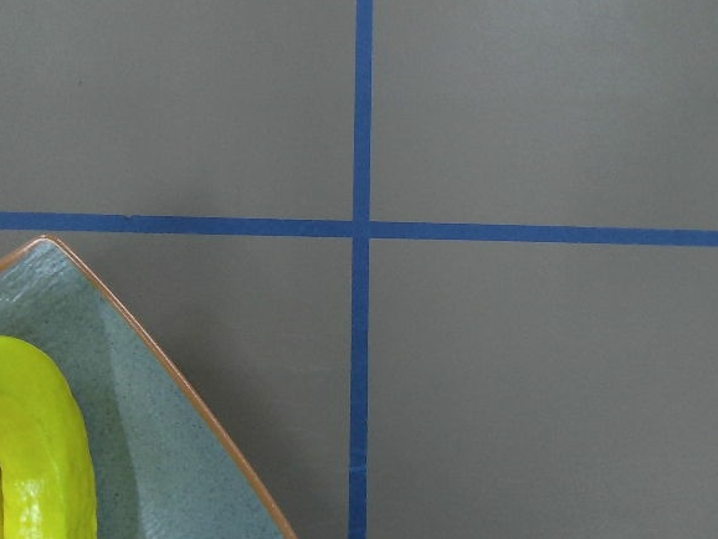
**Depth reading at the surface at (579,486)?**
337 millimeters

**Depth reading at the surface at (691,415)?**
346 millimeters

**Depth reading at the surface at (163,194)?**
337 millimeters

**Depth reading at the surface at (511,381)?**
340 millimeters

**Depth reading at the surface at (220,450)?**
271 millimeters

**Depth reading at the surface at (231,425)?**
328 millimeters

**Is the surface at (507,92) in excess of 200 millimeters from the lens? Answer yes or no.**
yes

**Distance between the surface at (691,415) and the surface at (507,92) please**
228 millimeters

